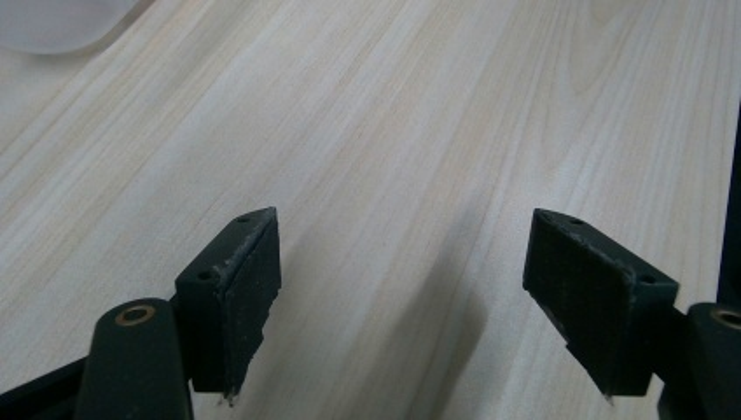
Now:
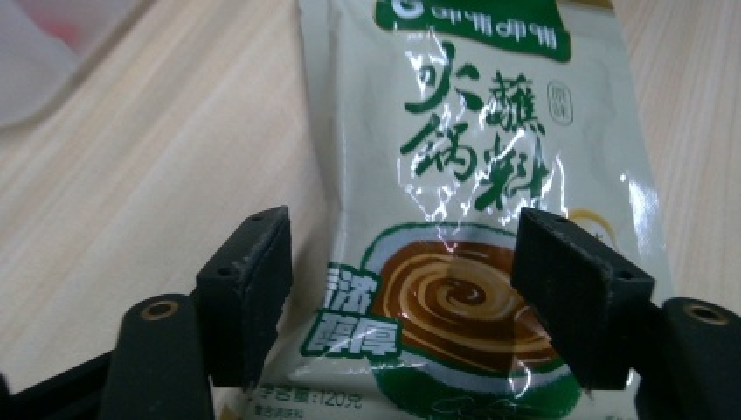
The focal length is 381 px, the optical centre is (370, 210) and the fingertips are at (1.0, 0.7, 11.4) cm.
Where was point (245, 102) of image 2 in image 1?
[286, 47]
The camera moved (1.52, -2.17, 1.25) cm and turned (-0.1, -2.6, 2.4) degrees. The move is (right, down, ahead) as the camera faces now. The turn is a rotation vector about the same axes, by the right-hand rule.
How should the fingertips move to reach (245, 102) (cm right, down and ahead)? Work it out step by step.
Match in image 1: (286, 47)
Lens distortion: small
Without the rotation = (286, 47) rotated by (0.1, 2.6, -2.4) degrees = (297, 51)
Disparity in x = 297 − 245 = 52 px
Pixels from centre = 297 − 370 = -73 px
Depth = (focal length × move right − pixels from centre × move ahead) / disparity = (381 × 1.52 − (-73) × 1.25) / 52 = (579.12 − (-91.25)) / 52 = 670.37 / 52 = 12.9 cm
Right of the camera = (x − centre x) × depth / focal length = (245 − 370) × 12.9 / 381 = -4.2 cm
Down from the camera = (y − centre y) × depth / focal length = (102 − 210) × 12.9 / 381 = -3.7 cm
Offset = (right, down, depth) − fingertips = (-4.2, -3.7, 12.9) − (1.0, 0.7, 11.4) = (-5.2, -4.4, 1.5) cm
If I closed now, would that point be between the fingertips? no
